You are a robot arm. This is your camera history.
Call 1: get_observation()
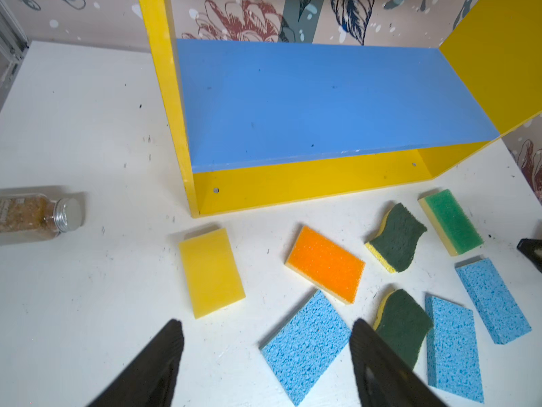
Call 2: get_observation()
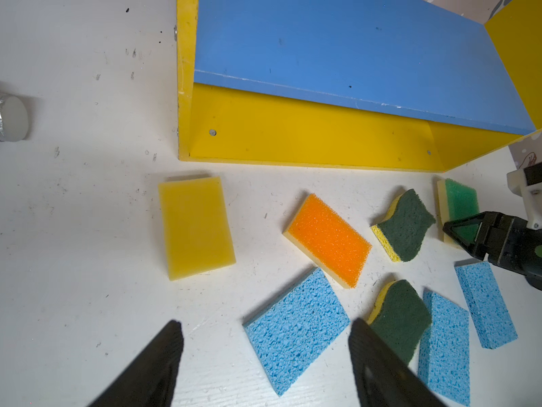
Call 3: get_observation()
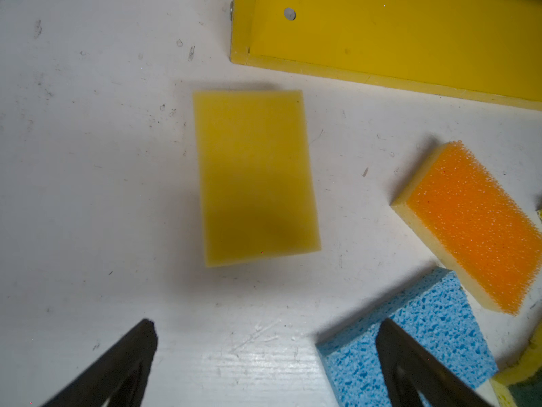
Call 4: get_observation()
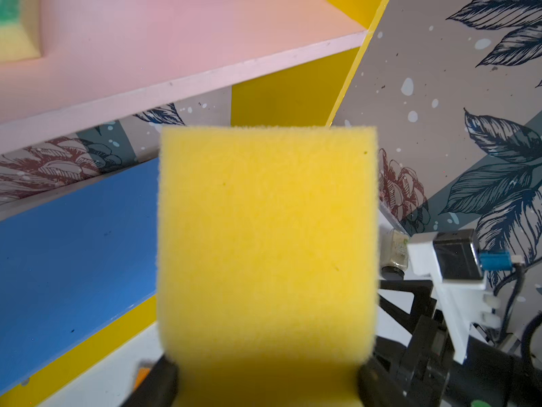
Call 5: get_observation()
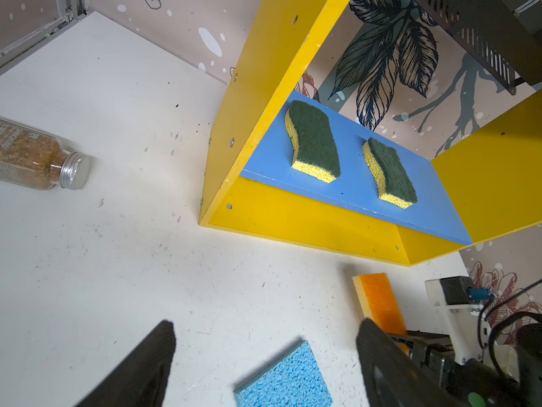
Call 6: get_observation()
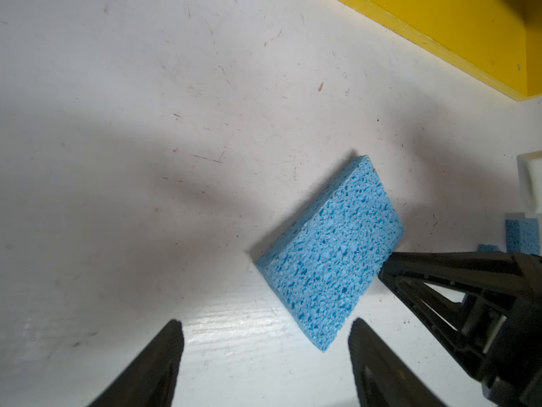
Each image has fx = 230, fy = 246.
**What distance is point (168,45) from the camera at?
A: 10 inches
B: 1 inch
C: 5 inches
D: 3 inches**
C

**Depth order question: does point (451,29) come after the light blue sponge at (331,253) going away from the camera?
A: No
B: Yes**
B

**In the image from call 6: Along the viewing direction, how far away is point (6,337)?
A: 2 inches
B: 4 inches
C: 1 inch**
B

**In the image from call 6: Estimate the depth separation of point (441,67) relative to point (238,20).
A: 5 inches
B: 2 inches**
A

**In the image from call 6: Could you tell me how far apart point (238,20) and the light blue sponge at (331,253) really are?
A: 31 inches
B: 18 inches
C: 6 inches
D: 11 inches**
C

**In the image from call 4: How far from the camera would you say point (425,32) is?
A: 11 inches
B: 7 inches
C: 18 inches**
C

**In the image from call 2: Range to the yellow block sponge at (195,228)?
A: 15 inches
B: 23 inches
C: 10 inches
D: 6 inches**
C

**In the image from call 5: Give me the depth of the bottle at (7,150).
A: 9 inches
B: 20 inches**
A

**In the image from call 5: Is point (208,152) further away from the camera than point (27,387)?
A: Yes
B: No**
A

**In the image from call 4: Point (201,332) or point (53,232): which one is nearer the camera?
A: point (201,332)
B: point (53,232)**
A

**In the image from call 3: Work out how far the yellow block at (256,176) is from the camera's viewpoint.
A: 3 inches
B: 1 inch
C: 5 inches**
C

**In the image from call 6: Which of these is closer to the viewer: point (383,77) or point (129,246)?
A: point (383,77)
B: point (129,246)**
B

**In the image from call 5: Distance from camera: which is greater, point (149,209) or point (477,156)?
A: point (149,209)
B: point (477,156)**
B

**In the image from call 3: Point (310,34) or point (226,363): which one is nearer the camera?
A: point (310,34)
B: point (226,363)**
B

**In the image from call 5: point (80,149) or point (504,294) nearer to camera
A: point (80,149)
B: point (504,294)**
A

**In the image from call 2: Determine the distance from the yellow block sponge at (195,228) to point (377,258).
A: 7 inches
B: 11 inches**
B

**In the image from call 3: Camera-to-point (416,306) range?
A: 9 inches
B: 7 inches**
B

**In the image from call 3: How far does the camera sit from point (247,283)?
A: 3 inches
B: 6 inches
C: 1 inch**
B

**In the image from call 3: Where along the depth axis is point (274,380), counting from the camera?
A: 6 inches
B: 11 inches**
A

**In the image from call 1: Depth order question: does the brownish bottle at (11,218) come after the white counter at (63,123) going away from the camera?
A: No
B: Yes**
A

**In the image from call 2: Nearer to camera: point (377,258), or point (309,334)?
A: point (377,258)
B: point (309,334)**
B

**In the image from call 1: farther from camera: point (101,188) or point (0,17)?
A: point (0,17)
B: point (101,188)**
A

